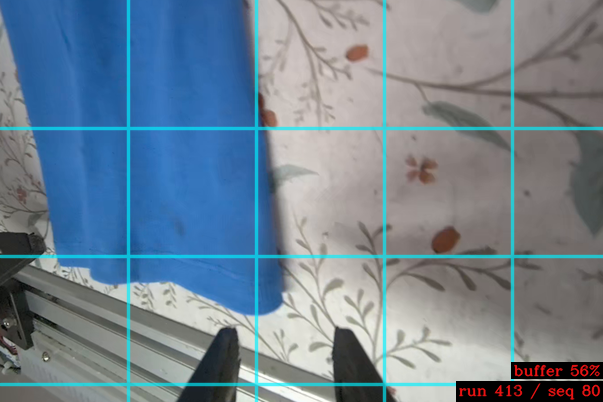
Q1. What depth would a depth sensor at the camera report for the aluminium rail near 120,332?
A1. About 229 mm from the camera.

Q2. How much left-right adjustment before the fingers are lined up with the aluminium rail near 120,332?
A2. 126 mm left.

